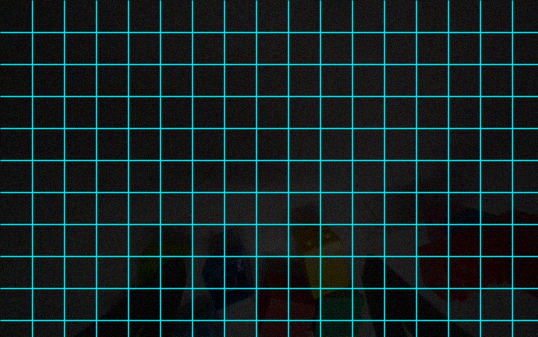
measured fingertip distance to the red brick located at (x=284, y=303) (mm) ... 70
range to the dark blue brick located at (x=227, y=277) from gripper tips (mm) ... 73
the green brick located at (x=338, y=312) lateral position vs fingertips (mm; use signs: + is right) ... +54
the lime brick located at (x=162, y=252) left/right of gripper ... left
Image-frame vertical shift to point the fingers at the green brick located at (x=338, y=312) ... down
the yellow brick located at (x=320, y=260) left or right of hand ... right
